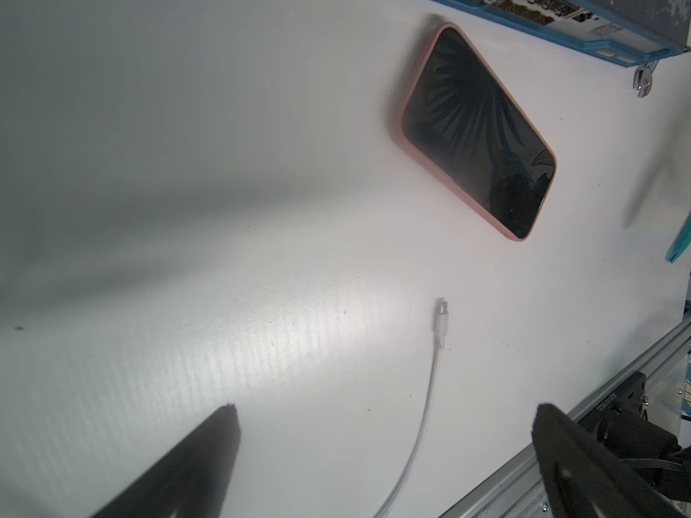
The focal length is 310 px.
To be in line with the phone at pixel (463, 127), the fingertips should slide 0.050 m right.
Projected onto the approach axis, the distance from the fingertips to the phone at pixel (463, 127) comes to 0.142 m.
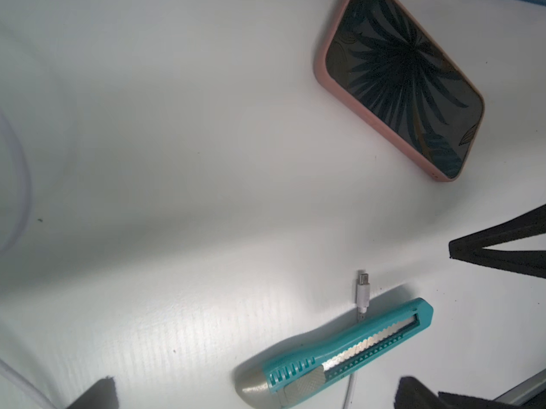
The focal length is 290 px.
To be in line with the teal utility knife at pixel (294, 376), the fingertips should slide 0.026 m right.
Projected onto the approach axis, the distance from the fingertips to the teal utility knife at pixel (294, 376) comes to 0.066 m.
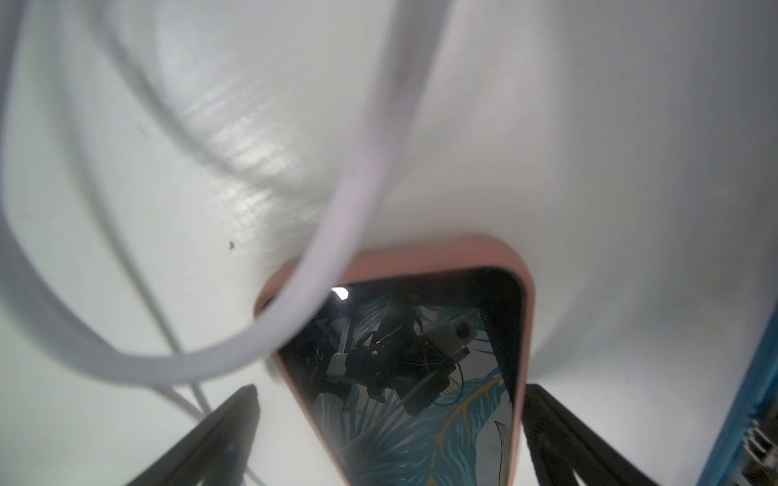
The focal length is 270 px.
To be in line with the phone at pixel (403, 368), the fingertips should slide 0.004 m right.
